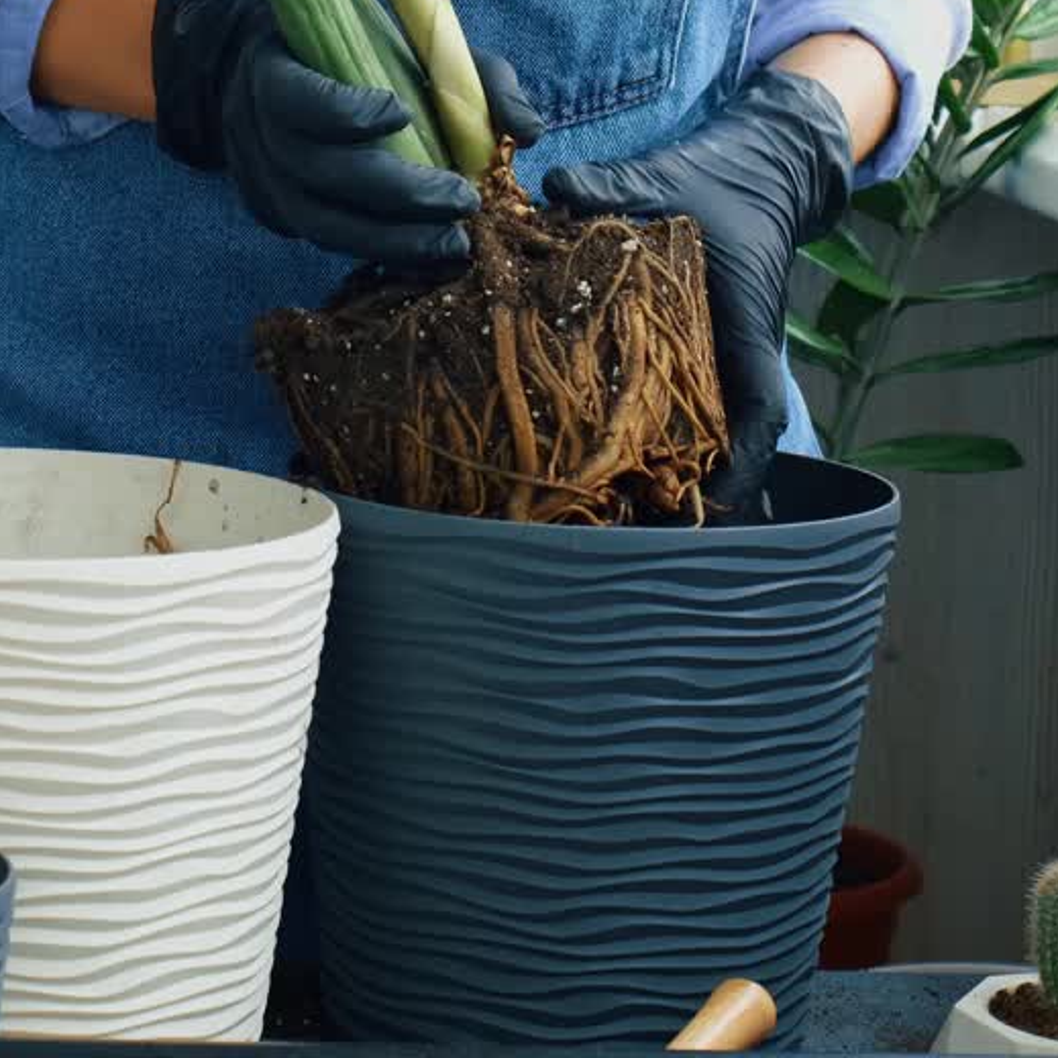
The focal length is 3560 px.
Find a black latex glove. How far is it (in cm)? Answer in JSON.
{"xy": [745, 237], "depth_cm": 149.6}
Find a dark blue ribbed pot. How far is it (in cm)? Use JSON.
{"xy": [586, 761], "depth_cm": 121.4}
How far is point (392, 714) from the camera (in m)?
1.240
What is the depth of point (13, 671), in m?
1.126
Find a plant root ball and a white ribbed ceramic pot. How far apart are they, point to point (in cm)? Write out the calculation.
Plant root ball: pixel (516, 372), depth ≈ 126.0 cm
White ribbed ceramic pot: pixel (35, 696), depth ≈ 112.9 cm
Gap in the image plane ≈ 19.0 cm
Depth gap = 126.0 − 112.9 = 13.1 cm
Straight-line distance = √(gap in the image plane² + depth gap²) = √(19.0² + 13.1²) = 23.1 cm
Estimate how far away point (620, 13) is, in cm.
166.6
